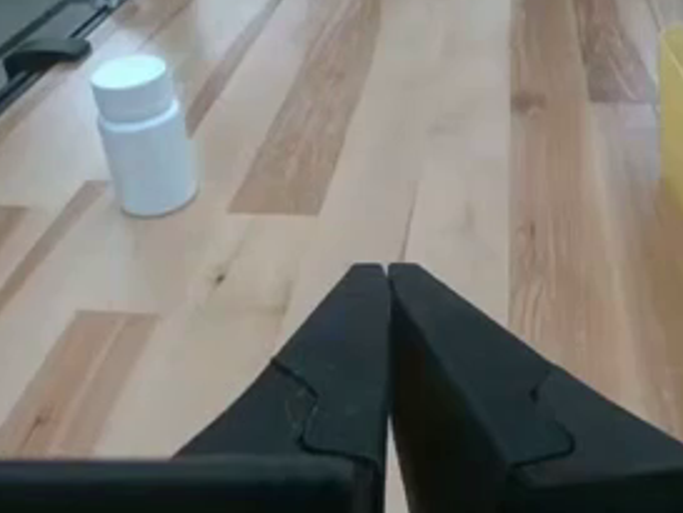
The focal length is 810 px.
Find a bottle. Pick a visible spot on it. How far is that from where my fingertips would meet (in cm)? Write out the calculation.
Where the fingertips would meet: pixel (391, 293), depth: about 10.9 cm
Bottle: pixel (146, 141), depth: about 38.0 cm
Ahead = object depth - fingertip depth = 38.0 - 10.9 = 27.1 cm
Right of the fingertips: about -8.9 cm
Down from the fingertips: about -2.5 cm
Total distance = sqrt(ahead^2 + right^2 + down^2) = sqrt(27.1^2 + (-8.9)^2 + (-2.5)^2) = 28.6 cm
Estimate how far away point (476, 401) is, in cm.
6.8
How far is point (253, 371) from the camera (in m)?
0.301
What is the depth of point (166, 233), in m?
0.385
